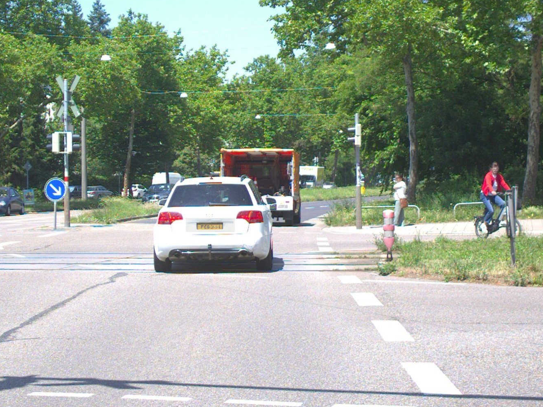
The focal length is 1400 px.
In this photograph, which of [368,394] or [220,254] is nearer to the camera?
[368,394]

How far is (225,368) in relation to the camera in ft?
34.2

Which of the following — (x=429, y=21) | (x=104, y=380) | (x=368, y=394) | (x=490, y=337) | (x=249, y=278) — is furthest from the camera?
(x=429, y=21)

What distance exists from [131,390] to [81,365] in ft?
4.09

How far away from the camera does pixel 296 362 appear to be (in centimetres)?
1080

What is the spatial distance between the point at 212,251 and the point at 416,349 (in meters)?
8.34

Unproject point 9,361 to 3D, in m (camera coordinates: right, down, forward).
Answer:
(-2.04, 1.22, 10.86)

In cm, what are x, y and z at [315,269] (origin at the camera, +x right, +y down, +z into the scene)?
(67, 100, 2149)

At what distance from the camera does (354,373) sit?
10.2m

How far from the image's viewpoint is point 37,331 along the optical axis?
12867mm

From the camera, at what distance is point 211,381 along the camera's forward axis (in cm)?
983

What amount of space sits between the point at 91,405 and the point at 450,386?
8.18ft

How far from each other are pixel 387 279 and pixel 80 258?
790 centimetres

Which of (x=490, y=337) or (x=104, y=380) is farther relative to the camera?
(x=490, y=337)

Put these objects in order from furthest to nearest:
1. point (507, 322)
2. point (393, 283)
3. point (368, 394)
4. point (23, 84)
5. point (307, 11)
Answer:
point (23, 84), point (307, 11), point (393, 283), point (507, 322), point (368, 394)

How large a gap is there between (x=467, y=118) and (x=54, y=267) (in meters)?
37.4

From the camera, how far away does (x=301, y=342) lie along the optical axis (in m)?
11.8

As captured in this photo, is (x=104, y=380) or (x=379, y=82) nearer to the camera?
(x=104, y=380)

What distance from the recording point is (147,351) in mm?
11582

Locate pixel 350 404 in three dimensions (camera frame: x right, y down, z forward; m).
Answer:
(0.51, 1.27, 8.98)

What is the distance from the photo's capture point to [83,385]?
9.67 m

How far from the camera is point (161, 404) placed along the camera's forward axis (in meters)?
8.89

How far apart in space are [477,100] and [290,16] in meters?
9.24
